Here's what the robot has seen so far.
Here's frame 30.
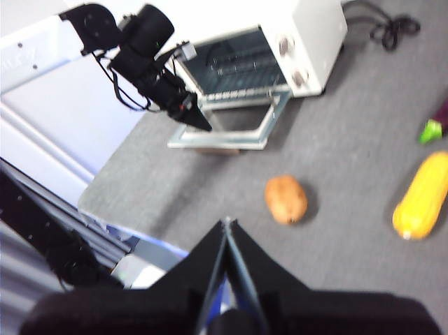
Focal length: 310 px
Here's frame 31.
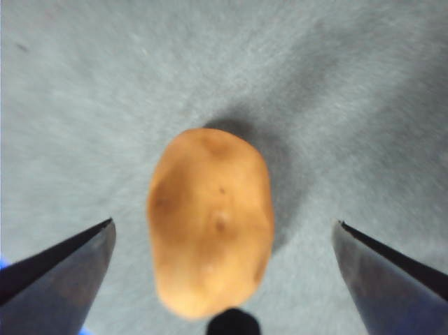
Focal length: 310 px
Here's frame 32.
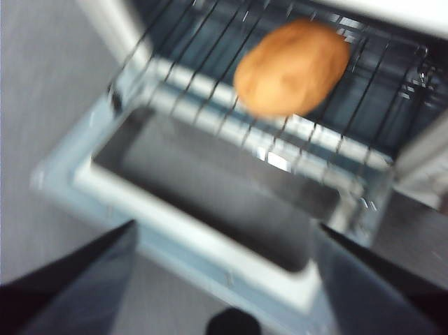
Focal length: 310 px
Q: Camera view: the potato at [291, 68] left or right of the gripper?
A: right
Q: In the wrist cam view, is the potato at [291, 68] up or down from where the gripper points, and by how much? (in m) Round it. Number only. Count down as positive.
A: -0.06
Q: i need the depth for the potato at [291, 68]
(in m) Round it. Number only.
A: 0.22
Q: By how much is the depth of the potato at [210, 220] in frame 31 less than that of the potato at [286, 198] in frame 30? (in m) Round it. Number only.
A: 0.35
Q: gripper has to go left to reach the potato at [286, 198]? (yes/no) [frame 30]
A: no
